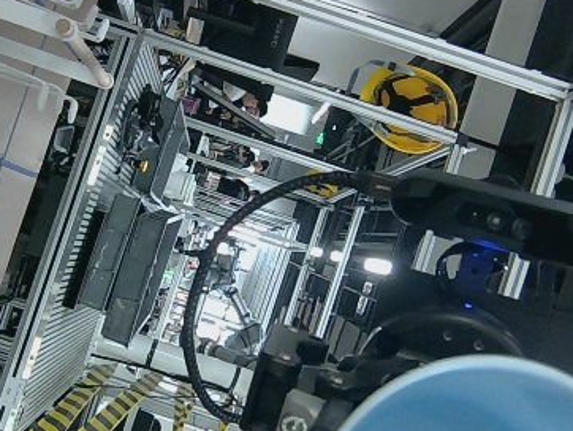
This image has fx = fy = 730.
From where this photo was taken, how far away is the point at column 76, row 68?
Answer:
around 861mm
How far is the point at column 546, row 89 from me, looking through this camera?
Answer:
around 1368mm
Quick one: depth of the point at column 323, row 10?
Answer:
around 1417mm
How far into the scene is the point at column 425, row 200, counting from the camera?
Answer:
around 336mm
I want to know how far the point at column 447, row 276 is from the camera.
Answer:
around 362mm
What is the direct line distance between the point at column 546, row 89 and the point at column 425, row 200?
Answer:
around 1128mm
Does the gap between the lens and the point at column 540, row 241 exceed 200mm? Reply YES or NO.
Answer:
YES
